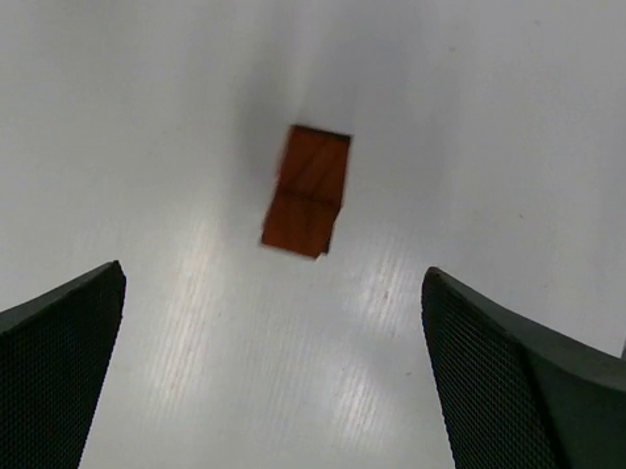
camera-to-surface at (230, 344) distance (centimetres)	39.5
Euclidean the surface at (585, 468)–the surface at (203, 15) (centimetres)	37.2
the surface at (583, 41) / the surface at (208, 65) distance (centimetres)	28.5
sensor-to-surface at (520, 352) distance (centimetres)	8.7
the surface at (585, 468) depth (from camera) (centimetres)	6.7
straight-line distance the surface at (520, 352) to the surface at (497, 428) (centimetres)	1.7
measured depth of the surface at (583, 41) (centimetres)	39.3
